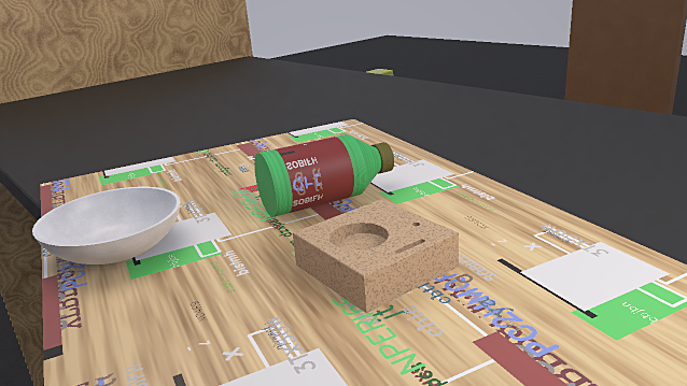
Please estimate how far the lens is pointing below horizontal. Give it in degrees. 23 deg.
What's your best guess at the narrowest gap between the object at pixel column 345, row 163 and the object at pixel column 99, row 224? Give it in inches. 3.0 in.
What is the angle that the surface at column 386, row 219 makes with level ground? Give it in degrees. 0 deg.
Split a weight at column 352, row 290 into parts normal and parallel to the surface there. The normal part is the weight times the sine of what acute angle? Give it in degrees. 0 deg.
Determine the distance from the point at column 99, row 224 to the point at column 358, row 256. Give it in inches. 10.5 in.
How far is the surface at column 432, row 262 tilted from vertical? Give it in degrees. 0 deg.
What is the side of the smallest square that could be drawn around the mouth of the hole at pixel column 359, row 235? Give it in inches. 1.7 in.
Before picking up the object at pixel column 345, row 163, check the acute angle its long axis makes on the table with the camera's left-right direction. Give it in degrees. 26 deg.
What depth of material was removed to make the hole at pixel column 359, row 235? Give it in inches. 0.4 in.
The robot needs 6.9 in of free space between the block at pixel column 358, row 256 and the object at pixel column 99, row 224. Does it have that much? No.
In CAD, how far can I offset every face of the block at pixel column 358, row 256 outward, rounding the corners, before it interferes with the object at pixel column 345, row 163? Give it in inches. 2.2 in.
